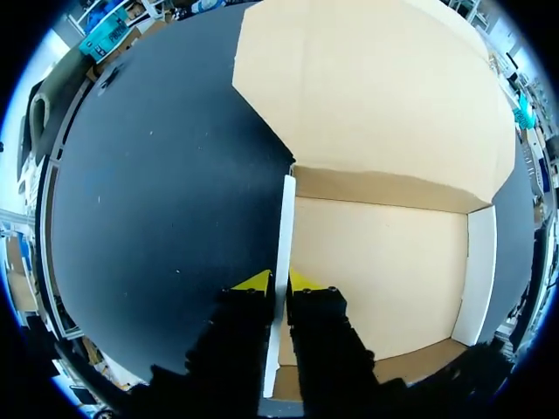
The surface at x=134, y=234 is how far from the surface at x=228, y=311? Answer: 13.2 cm
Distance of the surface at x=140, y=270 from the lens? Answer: 12.5 cm
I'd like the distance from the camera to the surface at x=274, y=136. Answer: 13.6 cm
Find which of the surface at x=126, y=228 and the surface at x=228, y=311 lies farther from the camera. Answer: The surface at x=126, y=228
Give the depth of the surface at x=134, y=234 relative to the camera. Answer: 13.1 cm
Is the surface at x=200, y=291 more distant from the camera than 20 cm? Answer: No
